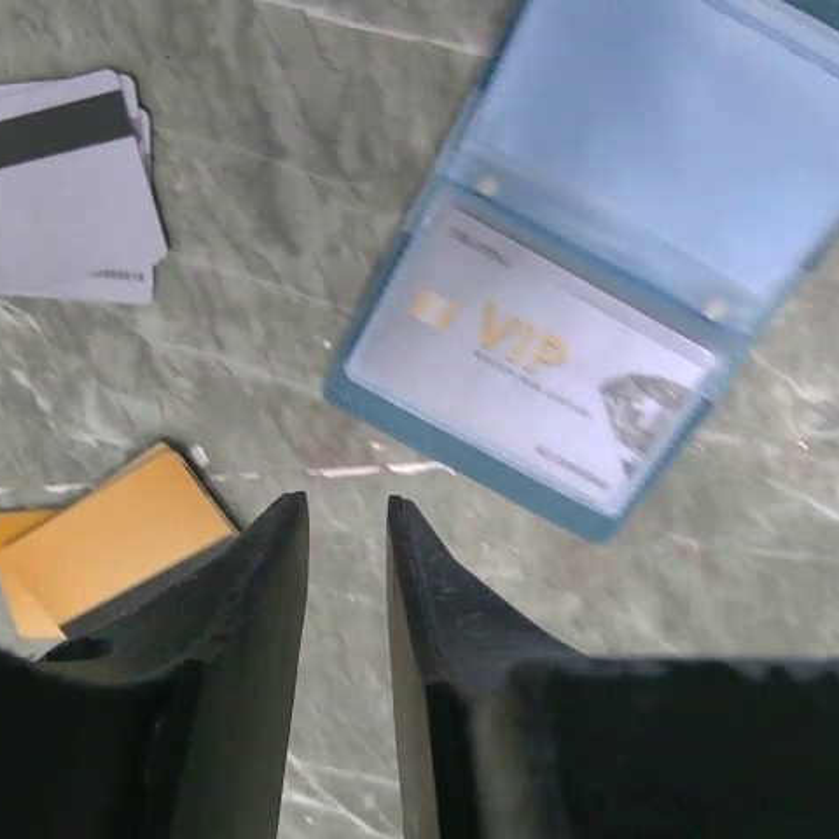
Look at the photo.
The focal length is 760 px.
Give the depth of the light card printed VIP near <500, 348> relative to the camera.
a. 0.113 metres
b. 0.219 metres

b. 0.219 metres

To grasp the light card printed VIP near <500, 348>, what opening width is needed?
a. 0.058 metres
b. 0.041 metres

a. 0.058 metres

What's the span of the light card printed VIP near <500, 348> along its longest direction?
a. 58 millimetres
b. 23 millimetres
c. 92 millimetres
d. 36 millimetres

c. 92 millimetres

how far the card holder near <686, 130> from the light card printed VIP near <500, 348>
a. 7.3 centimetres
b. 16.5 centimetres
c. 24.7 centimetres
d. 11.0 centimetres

a. 7.3 centimetres

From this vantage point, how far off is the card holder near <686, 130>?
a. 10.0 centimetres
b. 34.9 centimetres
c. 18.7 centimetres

c. 18.7 centimetres

